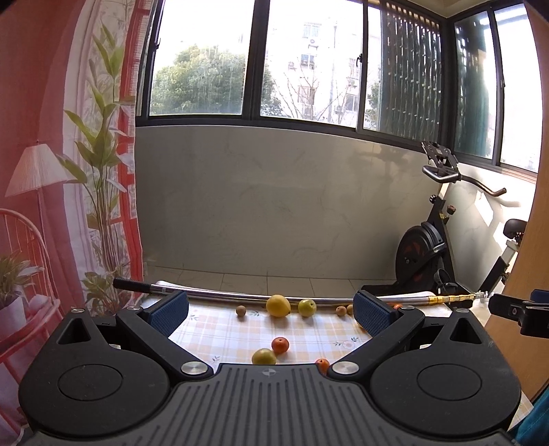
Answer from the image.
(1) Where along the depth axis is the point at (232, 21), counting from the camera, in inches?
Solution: 51.5 in
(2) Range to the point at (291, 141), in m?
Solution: 1.469 m
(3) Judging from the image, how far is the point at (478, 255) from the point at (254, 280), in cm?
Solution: 145.1 cm
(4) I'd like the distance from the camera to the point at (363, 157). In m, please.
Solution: 1.502 m
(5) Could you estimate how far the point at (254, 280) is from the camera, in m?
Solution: 1.708 m
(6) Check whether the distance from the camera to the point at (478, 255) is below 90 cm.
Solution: no
